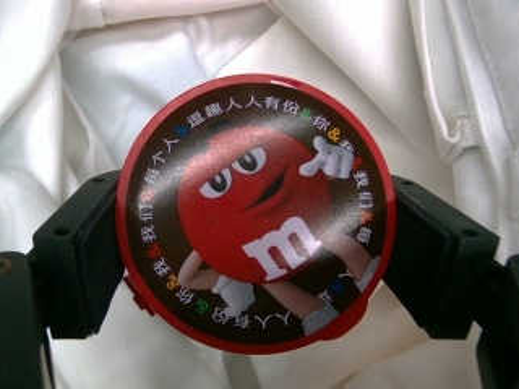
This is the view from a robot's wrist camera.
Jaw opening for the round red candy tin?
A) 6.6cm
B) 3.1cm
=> A) 6.6cm
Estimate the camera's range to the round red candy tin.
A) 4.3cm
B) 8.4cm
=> B) 8.4cm
